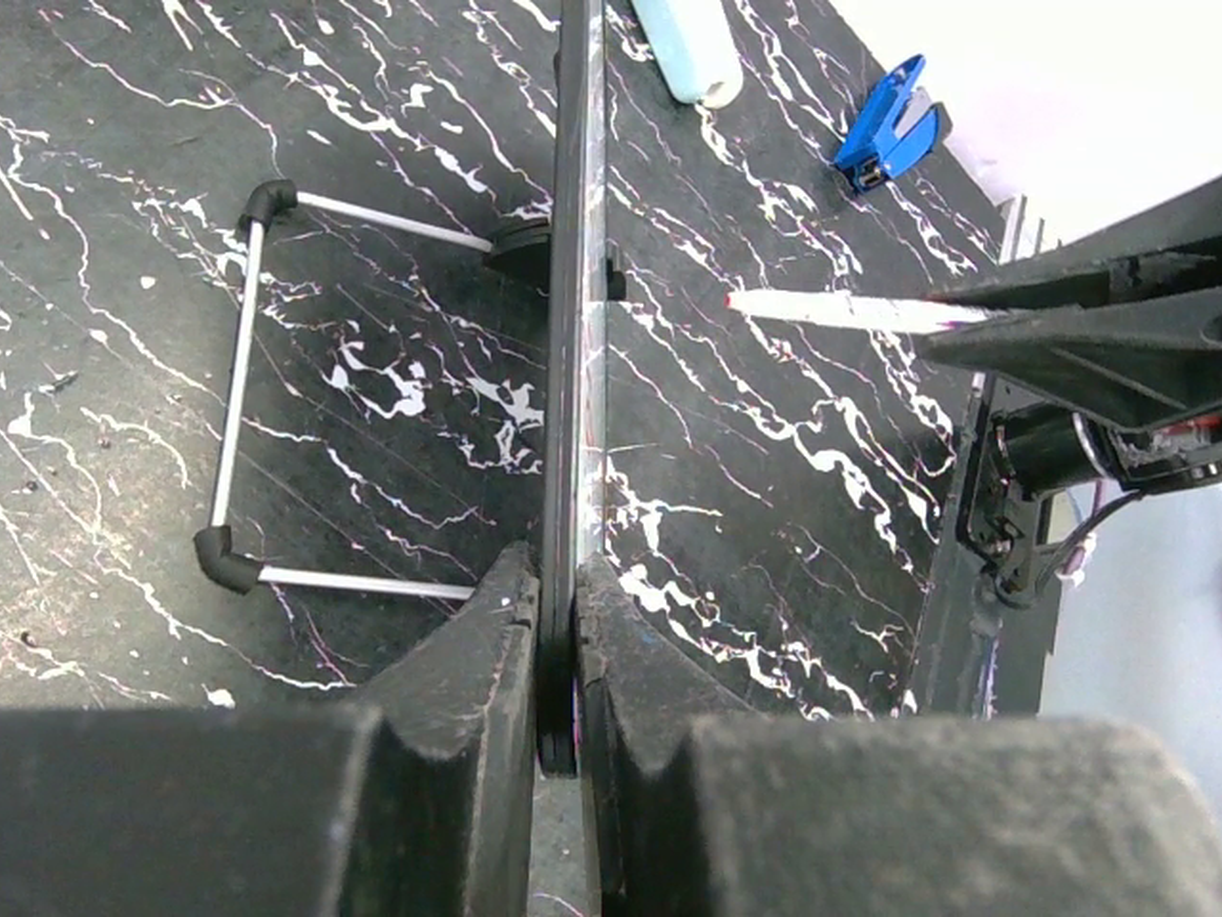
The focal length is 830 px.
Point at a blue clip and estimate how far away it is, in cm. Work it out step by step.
Pixel: (900, 128)
Edge pixels: (868, 99), (919, 159)
Span in pixels = sqrt((919 - 868)**2 + (159 - 99)**2) = 79 px
True span ~ 5.7 cm
Depth = focal length * true span / span in pixels = 830 * 5.7 / 79 = 59.9 cm
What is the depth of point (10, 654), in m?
0.236
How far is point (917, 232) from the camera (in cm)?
61.8
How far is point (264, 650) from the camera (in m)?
0.276
